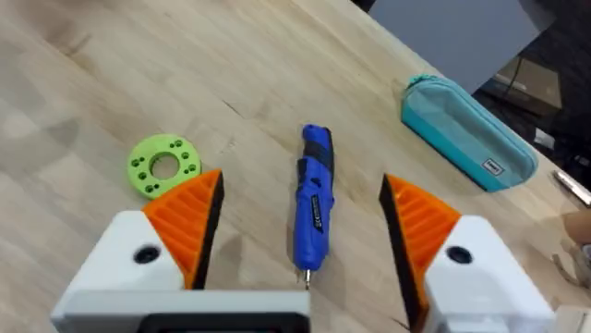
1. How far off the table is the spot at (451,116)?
Its height is 0.079 m.
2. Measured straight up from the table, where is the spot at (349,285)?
It's 0.000 m up.
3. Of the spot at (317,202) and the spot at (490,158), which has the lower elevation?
It's the spot at (317,202).
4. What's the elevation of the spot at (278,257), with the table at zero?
It's 0.000 m up.
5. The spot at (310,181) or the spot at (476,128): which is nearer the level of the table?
It's the spot at (310,181).
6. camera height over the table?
It's 0.438 m up.
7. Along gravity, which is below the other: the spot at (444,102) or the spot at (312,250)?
The spot at (312,250) is lower.
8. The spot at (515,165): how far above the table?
It's 0.079 m up.
